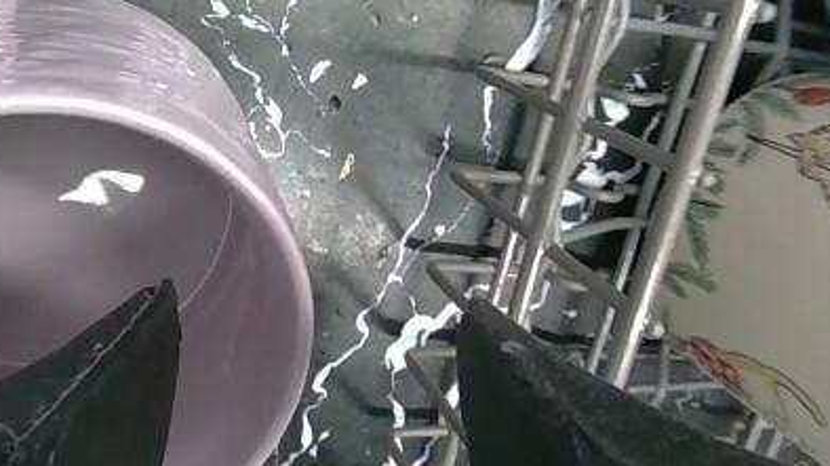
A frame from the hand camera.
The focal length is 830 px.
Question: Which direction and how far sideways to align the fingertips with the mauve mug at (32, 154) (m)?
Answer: Best guess: 0.07 m left.

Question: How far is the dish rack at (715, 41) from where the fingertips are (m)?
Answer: The dish rack at (715, 41) is 0.08 m away.

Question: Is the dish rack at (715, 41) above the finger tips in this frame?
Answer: Yes.

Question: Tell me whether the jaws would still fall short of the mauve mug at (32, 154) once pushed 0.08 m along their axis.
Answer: no

